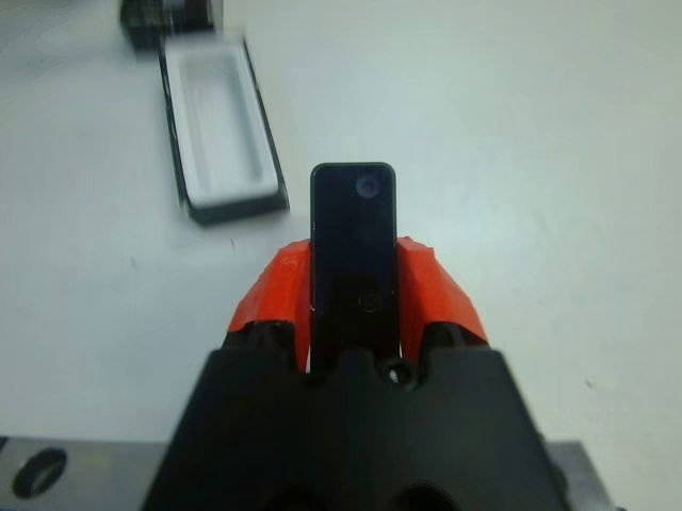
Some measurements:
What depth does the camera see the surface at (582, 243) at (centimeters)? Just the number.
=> 18.0
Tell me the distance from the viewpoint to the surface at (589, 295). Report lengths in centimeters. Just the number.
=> 16.9
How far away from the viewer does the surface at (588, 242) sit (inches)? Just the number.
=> 7.1
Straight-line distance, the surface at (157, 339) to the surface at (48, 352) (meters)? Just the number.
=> 0.046
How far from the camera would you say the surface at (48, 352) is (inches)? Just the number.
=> 5.4
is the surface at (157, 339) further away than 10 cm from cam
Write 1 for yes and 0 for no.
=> 1
